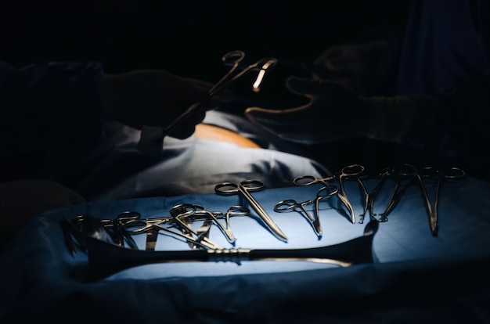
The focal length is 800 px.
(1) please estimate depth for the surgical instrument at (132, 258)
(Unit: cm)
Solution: 66.4
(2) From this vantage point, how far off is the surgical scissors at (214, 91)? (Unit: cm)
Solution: 101.7
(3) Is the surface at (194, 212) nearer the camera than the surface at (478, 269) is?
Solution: no
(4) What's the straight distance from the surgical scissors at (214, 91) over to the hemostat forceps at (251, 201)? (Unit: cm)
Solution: 27.5
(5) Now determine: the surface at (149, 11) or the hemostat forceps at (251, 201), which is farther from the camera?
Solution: surface at (149, 11)
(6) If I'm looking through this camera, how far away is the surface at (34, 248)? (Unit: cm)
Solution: 68.8
